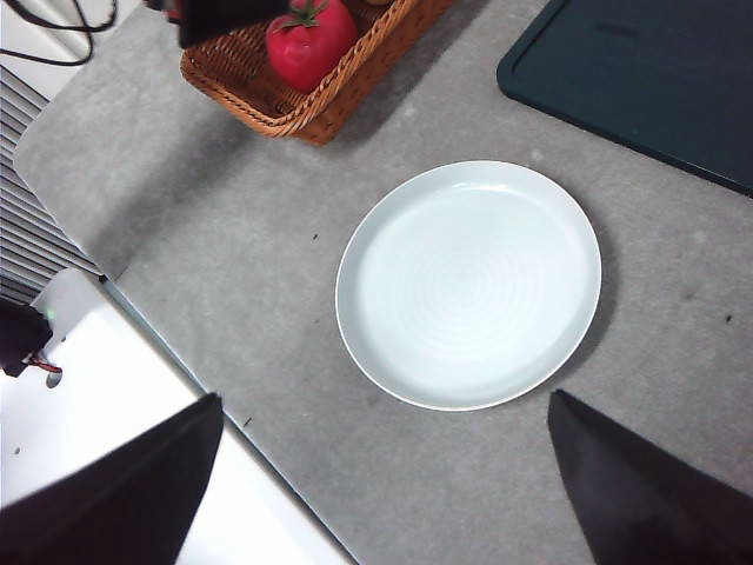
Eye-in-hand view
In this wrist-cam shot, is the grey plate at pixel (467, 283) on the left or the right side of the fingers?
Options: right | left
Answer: right
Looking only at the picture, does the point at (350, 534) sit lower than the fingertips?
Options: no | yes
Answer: yes
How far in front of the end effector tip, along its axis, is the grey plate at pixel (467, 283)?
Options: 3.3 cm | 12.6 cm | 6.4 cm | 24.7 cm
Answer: 24.7 cm
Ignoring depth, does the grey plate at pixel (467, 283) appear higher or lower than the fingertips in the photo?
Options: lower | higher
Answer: higher
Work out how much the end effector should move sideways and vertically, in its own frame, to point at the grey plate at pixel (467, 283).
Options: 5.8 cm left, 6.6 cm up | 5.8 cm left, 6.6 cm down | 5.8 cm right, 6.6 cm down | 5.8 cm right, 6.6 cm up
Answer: 5.8 cm right, 6.6 cm down
